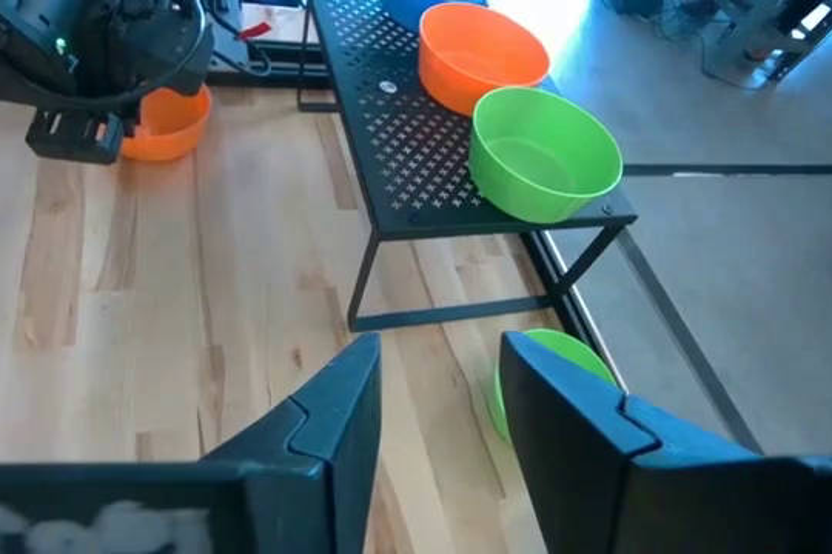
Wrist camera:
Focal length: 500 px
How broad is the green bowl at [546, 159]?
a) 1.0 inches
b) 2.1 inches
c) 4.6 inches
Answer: c) 4.6 inches
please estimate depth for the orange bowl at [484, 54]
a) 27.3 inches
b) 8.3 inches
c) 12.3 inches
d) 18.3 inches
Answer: d) 18.3 inches
